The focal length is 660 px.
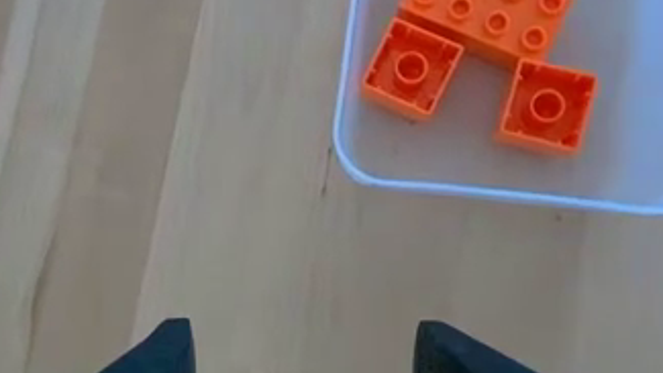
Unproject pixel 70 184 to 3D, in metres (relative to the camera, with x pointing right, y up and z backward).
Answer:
(-0.126, 0.001, -0.306)

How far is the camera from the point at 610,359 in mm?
294

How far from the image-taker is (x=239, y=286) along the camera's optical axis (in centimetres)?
29.9

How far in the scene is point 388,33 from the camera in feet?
0.961

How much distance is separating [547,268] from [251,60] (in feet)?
0.533

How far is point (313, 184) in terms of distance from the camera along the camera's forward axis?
1.003ft

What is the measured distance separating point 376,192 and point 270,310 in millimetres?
72

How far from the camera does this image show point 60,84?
12.32 inches

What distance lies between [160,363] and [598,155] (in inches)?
10.34

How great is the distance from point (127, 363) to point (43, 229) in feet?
0.809

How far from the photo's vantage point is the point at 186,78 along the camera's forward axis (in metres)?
0.313

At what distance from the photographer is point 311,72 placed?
0.313 m

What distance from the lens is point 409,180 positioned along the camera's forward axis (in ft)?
1.002

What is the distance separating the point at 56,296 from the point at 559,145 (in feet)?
0.769

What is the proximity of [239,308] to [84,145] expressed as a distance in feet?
0.356

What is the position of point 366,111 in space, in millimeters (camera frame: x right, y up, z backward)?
(14, 34, -310)

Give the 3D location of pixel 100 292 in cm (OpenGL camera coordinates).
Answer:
(-10.9, -5.0, -29.9)

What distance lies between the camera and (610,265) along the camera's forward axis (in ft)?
0.984
